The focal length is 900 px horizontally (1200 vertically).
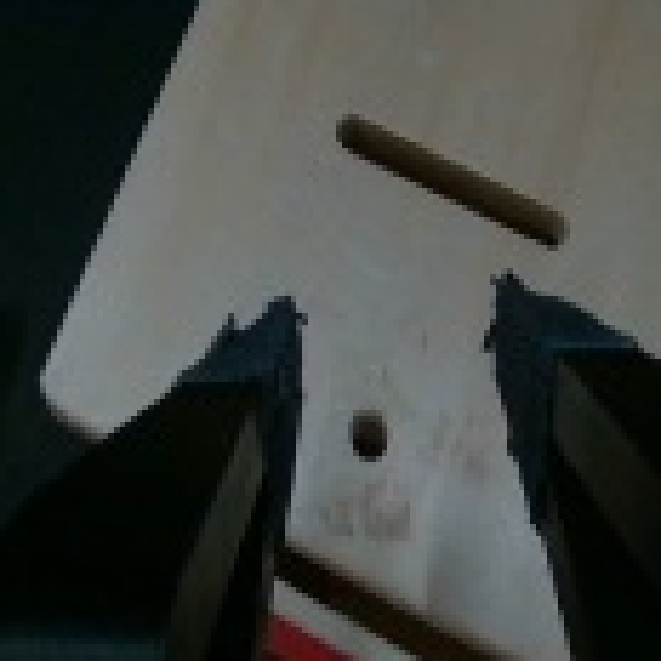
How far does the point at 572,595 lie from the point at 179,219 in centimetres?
12.2

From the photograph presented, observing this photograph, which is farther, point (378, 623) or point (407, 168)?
point (407, 168)

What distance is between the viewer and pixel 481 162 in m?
0.212

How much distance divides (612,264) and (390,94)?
0.061m

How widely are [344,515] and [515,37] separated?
0.099 m

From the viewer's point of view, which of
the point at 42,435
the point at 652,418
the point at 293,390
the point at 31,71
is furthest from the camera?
the point at 31,71

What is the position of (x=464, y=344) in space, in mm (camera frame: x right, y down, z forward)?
(30, 2, 201)

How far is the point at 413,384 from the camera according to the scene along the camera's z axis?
199 millimetres

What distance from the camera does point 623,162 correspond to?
212 millimetres

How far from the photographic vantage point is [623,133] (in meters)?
0.214

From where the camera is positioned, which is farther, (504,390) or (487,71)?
(487,71)

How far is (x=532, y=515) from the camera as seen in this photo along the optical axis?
13.1 cm

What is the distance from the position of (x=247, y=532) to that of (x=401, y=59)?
0.130m

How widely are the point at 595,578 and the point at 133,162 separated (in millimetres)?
136

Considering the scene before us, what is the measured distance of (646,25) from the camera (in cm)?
22.2

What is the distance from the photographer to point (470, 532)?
191 mm

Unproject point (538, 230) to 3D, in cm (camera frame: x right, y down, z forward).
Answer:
(5.0, -1.8, 21.2)

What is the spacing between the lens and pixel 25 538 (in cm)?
8.4

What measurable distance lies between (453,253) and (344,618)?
2.58 inches

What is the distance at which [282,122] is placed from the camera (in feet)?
0.705

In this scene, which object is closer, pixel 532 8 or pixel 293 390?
pixel 293 390

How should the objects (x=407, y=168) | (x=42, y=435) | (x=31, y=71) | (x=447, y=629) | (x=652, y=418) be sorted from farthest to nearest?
(x=31, y=71) → (x=42, y=435) → (x=407, y=168) → (x=447, y=629) → (x=652, y=418)

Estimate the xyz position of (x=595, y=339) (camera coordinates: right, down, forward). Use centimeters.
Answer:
(3.5, 0.1, 11.9)
